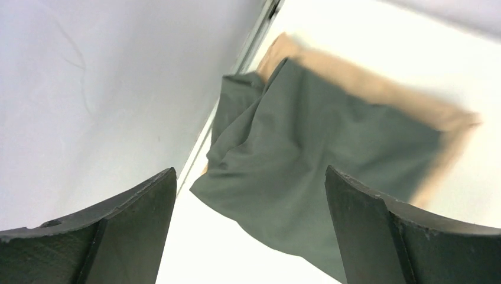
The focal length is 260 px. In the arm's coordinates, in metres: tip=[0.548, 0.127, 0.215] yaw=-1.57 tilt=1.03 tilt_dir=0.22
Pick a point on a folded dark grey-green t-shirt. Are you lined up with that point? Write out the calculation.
Folded dark grey-green t-shirt: at (319, 154)
Spot straight below the gripper: (298, 173)
Error right in the picture ~ 0.024 m
Error up in the picture ~ 0.022 m
Picture right, in the arm's axes = (cos(yaw), sin(yaw)) = (cos(-1.57), sin(-1.57)) = (0.001, -1.000)
Picture up, in the arm's axes = (-sin(yaw), cos(yaw)) = (1.000, 0.001)
Move = error right * picture right + error up * picture up = 0.024 * (0.001, -1.000) + 0.022 * (1.000, 0.001) = (0.022, -0.024) m
Target = tip + move = (0.548, 0.127) + (0.022, -0.024) = (0.570, 0.103) m
Distance to move = sqrt(0.022**2 + (-0.024)**2) = 0.033 m
Lined up (within 0.02 m)? 0.033 >= 0.02, so no
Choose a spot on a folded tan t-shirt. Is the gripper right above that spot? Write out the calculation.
Folded tan t-shirt: at (378, 91)
Spot straight below the gripper: (298, 173)
Error right in the picture ~ 0.091 m
Error up in the picture ~ 0.093 m
Picture right, in the arm's axes = (cos(yaw), sin(yaw)) = (cos(-1.57), sin(-1.57)) = (0.001, -1.000)
Picture up, in the arm's axes = (-sin(yaw), cos(yaw)) = (1.000, 0.001)
Move = error right * picture right + error up * picture up = 0.091 * (0.001, -1.000) + 0.093 * (1.000, 0.001) = (0.093, -0.091) m
Target = tip + move = (0.548, 0.127) + (0.093, -0.091) = (0.641, 0.036) m
Distance to move = sqrt(0.093**2 + (-0.091)**2) = 0.130 m
Lined up (within 0.02 m)? 0.130 >= 0.02, so no
